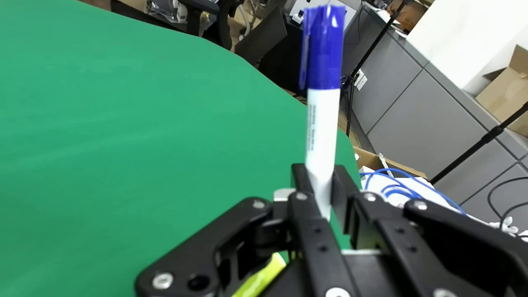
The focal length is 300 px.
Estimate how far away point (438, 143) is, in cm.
193.5
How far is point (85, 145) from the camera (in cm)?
36.0
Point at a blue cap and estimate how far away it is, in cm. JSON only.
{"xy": [321, 56], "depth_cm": 13.9}
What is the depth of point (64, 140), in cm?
35.3
